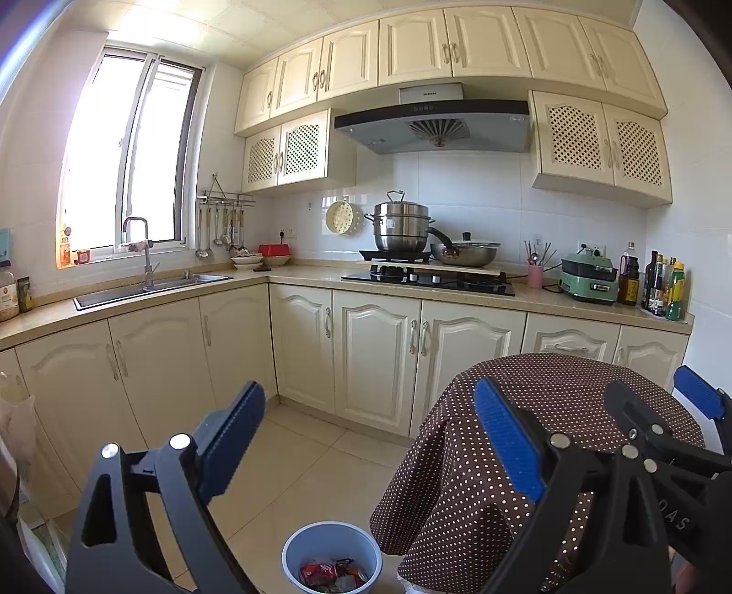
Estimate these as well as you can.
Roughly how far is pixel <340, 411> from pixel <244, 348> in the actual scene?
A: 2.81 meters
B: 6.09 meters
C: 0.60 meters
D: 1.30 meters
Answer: C
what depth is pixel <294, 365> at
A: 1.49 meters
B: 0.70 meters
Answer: A
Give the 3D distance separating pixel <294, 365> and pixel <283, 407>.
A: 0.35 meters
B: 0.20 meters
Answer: A
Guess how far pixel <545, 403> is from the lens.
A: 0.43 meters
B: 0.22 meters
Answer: A
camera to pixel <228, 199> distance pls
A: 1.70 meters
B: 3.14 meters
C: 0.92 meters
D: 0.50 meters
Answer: A
